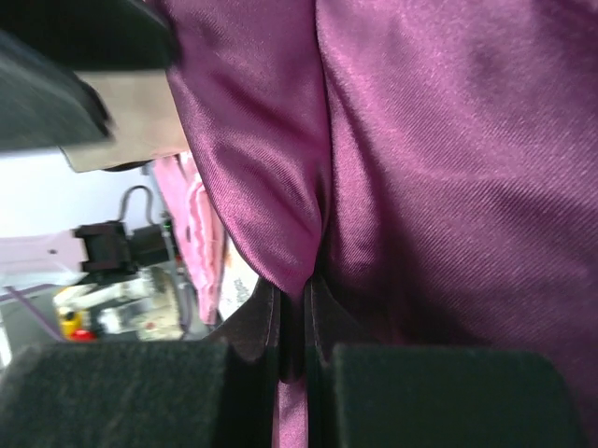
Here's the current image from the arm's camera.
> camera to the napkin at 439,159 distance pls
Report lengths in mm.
83
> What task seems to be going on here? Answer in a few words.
Handling a piece of fabric
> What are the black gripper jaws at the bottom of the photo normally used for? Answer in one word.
Grasping
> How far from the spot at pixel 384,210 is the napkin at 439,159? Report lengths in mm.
25
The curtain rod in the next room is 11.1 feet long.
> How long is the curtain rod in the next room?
11.1 feet
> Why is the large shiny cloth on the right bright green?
It isn't green; it's purple-pink.
